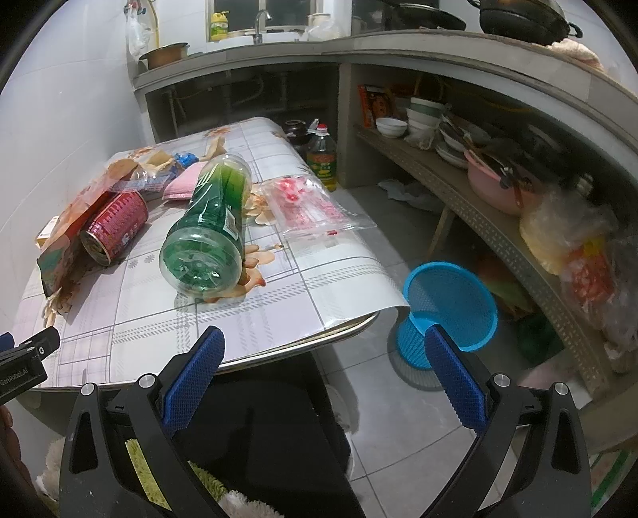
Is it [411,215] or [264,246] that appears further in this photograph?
[411,215]

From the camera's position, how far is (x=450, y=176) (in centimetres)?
62.6

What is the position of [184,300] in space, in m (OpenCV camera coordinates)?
(-0.129, 0.035, 0.195)

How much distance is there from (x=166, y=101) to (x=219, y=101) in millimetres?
350

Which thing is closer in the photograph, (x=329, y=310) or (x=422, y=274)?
(x=329, y=310)

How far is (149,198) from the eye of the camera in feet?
0.883

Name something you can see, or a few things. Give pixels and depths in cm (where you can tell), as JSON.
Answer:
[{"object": "red can", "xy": [116, 231], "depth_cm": 20.5}, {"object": "oil bottle", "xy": [323, 159], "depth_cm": 107.8}, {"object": "blue mesh bin", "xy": [447, 311]}, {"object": "shelf", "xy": [499, 235], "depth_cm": 46.4}, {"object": "green plastic bottle", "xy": [211, 231], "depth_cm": 16.6}]

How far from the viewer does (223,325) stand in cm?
18.0

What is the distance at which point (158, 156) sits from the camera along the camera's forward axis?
29.8 centimetres

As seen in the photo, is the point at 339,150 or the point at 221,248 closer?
the point at 221,248

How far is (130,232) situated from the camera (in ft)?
0.760

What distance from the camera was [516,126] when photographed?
554 millimetres

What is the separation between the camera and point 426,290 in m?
0.640

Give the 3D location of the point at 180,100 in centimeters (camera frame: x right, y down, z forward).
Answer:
(-92.4, -102.8, 109.8)

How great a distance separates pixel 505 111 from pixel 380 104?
53.7 centimetres

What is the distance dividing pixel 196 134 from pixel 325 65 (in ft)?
3.319

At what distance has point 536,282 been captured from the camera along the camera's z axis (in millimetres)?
378

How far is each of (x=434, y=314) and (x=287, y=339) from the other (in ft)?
2.066
